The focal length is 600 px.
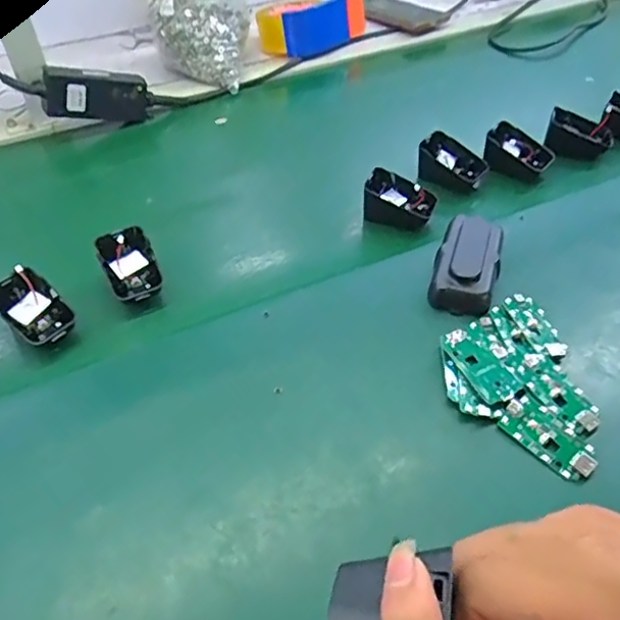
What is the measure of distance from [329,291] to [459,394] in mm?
152

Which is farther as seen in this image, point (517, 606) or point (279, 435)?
point (279, 435)

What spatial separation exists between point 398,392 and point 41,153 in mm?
576

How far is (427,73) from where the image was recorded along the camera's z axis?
3.221ft

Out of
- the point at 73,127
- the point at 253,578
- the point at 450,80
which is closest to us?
the point at 253,578

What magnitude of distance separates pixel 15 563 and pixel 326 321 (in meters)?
0.27

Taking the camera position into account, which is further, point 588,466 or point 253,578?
point 588,466

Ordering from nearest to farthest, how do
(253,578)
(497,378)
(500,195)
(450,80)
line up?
1. (253,578)
2. (497,378)
3. (500,195)
4. (450,80)

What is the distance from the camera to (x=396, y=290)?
0.51 meters

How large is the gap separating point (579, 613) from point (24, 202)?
0.76 metres

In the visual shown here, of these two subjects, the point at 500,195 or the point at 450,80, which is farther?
the point at 450,80

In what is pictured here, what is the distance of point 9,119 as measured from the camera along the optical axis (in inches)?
29.37

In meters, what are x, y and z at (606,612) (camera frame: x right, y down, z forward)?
(0.085, 0.087, 0.172)

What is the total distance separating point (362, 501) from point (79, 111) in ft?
1.85

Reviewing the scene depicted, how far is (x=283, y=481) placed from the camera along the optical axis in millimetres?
392

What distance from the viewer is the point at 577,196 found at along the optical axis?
62.9cm

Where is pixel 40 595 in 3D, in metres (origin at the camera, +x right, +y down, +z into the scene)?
(-0.156, 0.165, 0.348)

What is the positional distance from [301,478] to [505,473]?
13.5cm

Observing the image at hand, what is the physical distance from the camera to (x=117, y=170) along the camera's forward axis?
0.76 meters

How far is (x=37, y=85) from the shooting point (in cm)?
67.6

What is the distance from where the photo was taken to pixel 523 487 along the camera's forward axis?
1.281 feet

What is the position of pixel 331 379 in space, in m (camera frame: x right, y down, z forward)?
(0.016, 0.052, 0.449)

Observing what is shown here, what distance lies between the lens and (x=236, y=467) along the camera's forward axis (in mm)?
399
